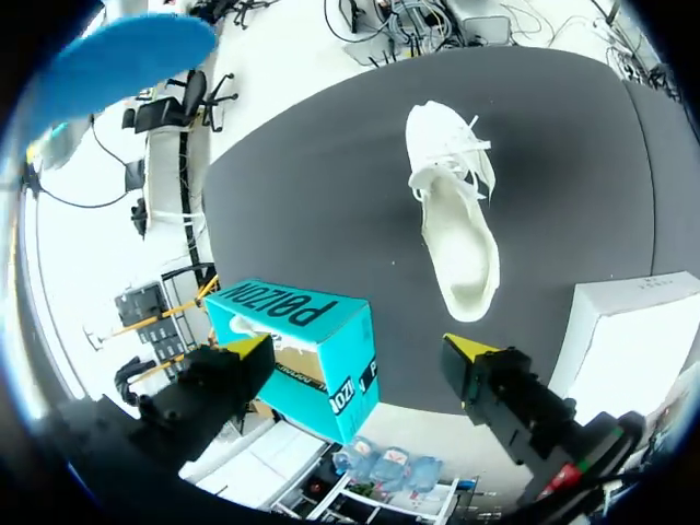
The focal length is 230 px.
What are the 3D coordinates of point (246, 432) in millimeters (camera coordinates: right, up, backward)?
(-1477, -2391, -2190)

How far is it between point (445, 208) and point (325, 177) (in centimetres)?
25.5

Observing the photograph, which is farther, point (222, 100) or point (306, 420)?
point (222, 100)

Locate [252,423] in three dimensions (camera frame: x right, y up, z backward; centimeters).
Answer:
(-145.5, -235.7, -237.7)

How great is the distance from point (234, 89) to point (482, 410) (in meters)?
2.589

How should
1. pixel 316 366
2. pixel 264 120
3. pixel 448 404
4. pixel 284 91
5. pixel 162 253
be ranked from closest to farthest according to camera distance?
pixel 448 404 → pixel 316 366 → pixel 284 91 → pixel 264 120 → pixel 162 253

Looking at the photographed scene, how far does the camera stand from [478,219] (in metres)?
0.206

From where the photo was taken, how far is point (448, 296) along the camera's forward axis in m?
0.252

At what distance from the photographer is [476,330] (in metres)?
0.333

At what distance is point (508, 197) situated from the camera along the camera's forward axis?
265mm

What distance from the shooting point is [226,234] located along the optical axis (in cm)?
64.2

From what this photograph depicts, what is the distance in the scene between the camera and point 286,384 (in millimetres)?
556

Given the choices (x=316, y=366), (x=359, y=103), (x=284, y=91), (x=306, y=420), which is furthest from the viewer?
(x=284, y=91)

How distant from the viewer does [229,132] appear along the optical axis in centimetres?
171.5

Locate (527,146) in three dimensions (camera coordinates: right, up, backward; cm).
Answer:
(24.3, 15.6, -22.8)

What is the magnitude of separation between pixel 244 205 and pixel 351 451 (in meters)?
2.248

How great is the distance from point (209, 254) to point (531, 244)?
2929mm

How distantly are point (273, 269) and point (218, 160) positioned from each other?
0.420m

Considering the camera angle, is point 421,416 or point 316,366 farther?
point 421,416

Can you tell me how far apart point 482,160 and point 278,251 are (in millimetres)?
458

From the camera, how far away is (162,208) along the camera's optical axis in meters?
2.095

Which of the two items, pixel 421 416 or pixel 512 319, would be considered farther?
pixel 421 416

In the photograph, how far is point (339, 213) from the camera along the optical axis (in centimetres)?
41.2
